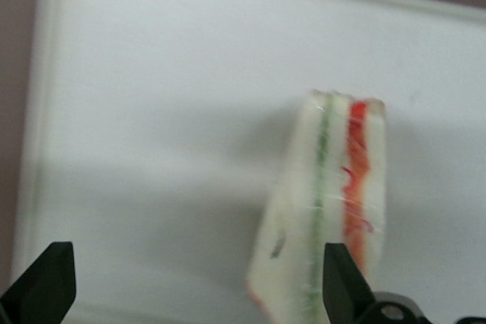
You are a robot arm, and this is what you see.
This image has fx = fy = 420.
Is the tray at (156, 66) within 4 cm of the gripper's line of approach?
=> No.
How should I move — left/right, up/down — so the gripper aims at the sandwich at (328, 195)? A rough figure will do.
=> 6 cm to the right, then 0 cm up.
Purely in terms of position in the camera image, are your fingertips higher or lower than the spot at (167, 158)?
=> Lower.
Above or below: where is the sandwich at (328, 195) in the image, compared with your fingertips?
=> Above.
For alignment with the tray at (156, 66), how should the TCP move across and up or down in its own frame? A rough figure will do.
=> 4 cm to the left, then 6 cm up.
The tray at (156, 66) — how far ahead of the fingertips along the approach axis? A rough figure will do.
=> About 12 cm.
